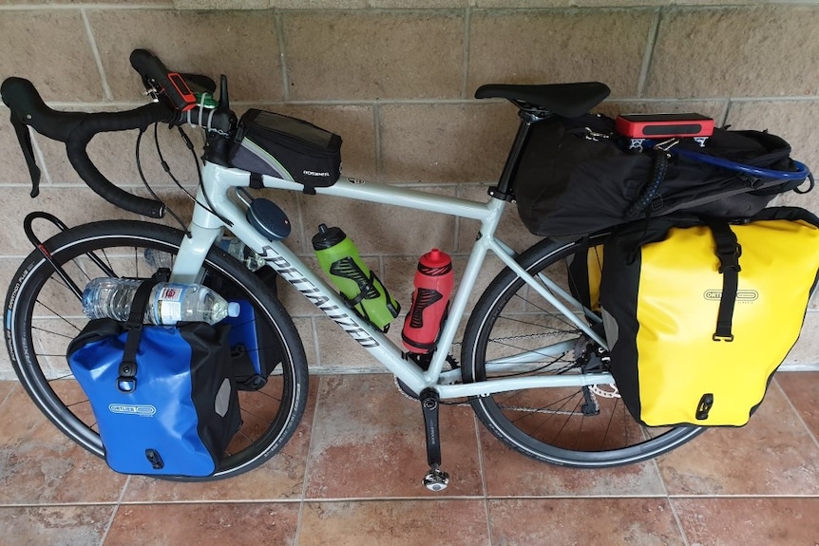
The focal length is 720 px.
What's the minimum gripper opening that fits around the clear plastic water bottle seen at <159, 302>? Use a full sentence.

The clear plastic water bottle seen at <159, 302> is roughly 0.3 ft across.

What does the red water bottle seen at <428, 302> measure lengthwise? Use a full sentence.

Along its longest axis, the red water bottle seen at <428, 302> measures 0.8 ft.

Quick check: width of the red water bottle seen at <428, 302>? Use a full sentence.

Width-wise, the red water bottle seen at <428, 302> comes in at 0.3 ft.

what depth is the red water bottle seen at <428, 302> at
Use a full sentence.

From where the picture was taken, the red water bottle seen at <428, 302> is about 5.2 ft away.

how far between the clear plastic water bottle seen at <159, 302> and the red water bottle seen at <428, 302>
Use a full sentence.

The actual distance between the clear plastic water bottle seen at <159, 302> and the red water bottle seen at <428, 302> is close to 1.9 ft.

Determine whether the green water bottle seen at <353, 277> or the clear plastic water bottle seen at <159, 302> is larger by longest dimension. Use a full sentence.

If the green water bottle seen at <353, 277> and the clear plastic water bottle seen at <159, 302> were placed side by side, the bigger would be the clear plastic water bottle.

